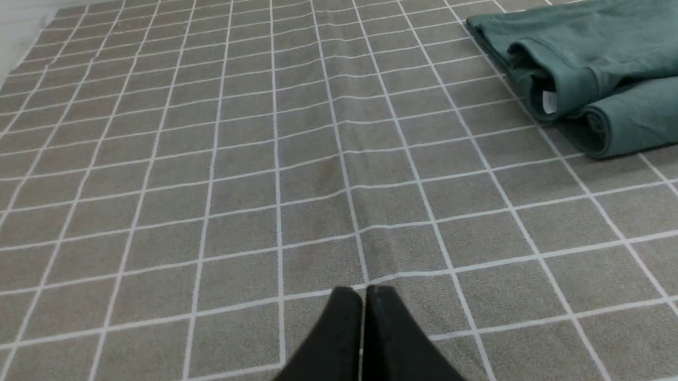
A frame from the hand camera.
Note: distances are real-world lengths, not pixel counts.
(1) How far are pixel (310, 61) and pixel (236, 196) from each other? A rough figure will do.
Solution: Approximately 8 inches.
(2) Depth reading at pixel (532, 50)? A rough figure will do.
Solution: Approximately 15 inches.
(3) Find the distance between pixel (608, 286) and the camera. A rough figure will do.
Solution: Approximately 10 inches.
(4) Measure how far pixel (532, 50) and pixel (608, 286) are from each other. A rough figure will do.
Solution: Approximately 8 inches.
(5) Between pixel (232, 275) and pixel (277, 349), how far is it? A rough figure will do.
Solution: Approximately 2 inches.
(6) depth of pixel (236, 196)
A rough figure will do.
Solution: Approximately 14 inches.
